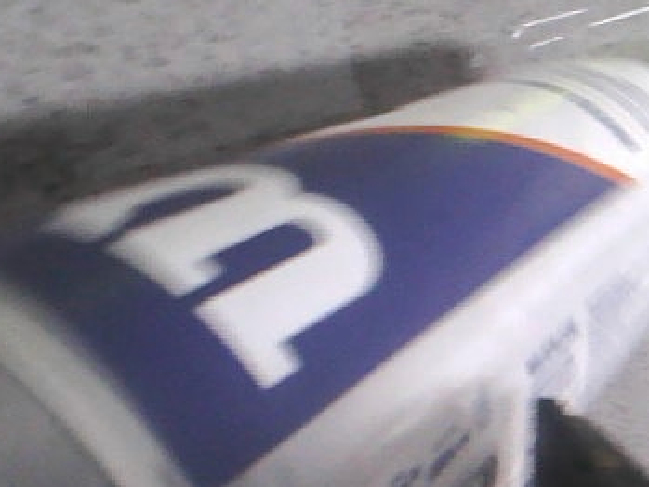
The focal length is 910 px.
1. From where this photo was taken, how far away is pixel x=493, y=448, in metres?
I'd say 0.111 metres.
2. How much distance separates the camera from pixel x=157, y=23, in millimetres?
Close to 161 millimetres.
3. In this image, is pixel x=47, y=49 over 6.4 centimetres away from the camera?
yes
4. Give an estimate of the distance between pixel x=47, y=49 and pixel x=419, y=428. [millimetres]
85 millimetres
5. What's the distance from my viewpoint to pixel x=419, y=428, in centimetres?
Maybe 9.6 centimetres.
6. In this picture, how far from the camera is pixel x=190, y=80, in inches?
Close to 6.5 inches.
